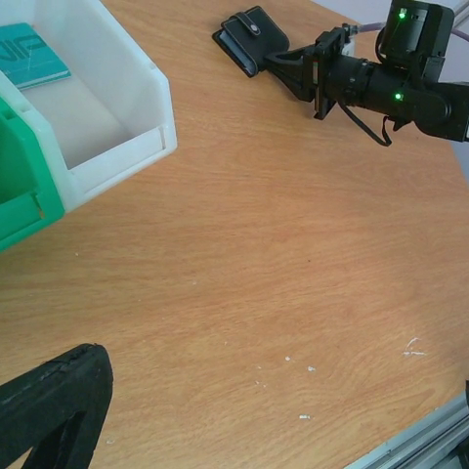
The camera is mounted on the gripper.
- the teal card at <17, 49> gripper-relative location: Left: 0.234 m, up: 0.071 m, forward: 0.283 m
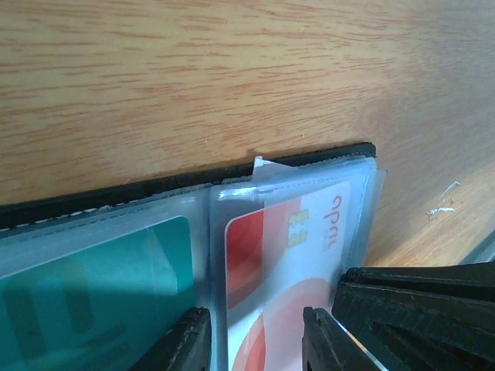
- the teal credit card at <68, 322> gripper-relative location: Left: 0.038 m, up: 0.021 m, back: 0.020 m
